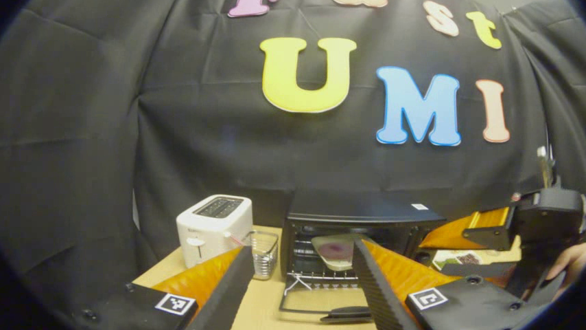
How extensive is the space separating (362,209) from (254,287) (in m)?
0.322

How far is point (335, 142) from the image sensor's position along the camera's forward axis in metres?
0.728

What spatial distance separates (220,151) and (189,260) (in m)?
0.448

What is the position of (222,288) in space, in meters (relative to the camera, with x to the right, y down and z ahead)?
(-0.035, 0.071, 0.090)

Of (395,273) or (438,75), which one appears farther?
(438,75)

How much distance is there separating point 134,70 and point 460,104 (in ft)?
4.324

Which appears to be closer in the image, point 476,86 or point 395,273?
point 395,273

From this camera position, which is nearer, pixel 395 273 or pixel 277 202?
pixel 395 273

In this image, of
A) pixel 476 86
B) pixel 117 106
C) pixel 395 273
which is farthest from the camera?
pixel 476 86

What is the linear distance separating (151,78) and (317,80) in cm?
69.7

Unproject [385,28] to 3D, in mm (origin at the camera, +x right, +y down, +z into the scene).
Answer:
(385, -627, 675)

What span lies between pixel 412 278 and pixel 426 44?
0.997m

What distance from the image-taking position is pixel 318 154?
735mm

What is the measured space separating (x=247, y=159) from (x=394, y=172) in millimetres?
520

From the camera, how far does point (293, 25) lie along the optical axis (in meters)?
0.709

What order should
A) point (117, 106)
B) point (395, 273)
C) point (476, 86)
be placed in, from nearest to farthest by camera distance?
point (395, 273) < point (117, 106) < point (476, 86)

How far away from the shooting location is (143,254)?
2.380 feet

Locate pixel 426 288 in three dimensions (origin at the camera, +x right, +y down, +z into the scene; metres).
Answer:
(0.063, 0.068, 0.074)

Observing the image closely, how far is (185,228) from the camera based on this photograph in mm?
412

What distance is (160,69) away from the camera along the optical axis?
2.369ft

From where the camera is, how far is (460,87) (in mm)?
666

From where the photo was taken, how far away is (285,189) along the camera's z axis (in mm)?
755

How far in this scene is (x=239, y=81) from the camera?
72.0 cm
